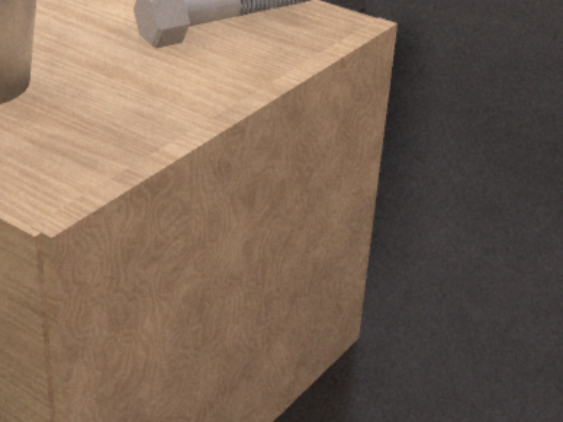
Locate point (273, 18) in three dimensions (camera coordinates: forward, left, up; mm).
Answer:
(656, 5, 119)

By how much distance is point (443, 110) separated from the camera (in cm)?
110.2

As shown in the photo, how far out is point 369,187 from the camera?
71.3 cm

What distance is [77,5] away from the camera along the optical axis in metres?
0.658

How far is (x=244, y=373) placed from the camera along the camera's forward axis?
2.158 ft

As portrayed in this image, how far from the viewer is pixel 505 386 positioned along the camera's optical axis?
0.765m

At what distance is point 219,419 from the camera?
653 mm

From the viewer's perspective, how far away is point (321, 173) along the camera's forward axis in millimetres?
645

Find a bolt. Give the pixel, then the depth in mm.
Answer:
[179,10], 601 mm

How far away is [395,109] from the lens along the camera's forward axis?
1099mm
